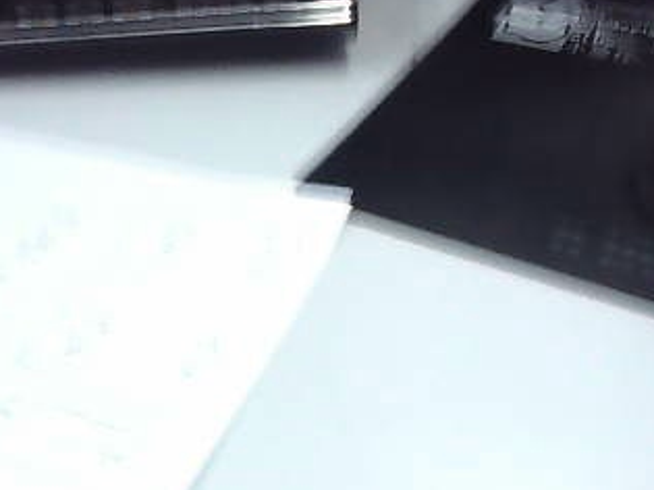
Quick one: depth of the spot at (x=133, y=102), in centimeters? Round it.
About 40 cm
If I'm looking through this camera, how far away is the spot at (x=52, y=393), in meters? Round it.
About 0.27 m
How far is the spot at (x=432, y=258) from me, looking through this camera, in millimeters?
About 316 mm
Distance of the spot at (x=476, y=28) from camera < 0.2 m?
Nope
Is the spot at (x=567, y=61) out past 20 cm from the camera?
Yep
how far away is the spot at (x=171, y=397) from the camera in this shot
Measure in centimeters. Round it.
About 27 cm
